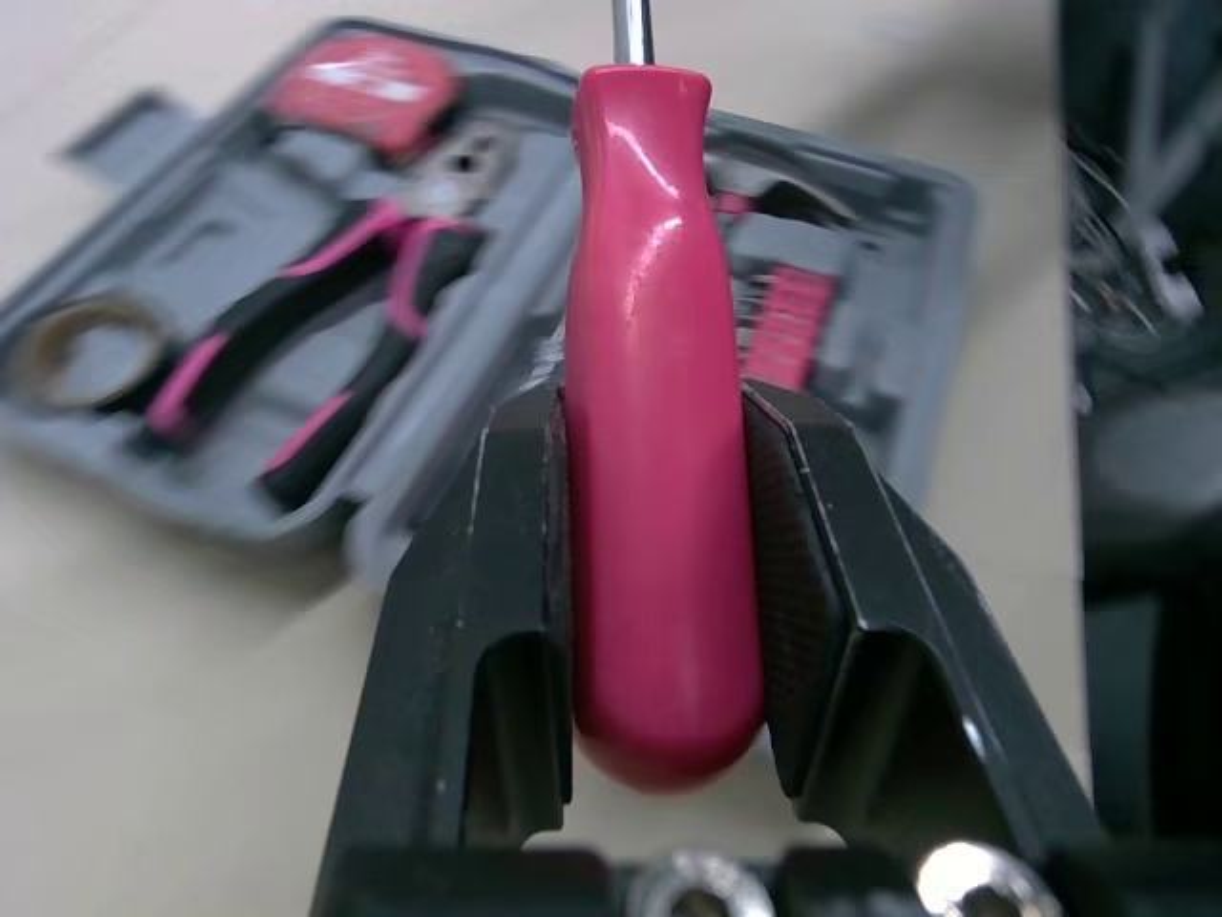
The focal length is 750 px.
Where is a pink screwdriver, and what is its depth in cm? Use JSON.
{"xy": [669, 677], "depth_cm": 7.0}
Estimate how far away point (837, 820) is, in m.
0.065
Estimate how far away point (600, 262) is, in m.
0.090
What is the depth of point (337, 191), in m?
0.236
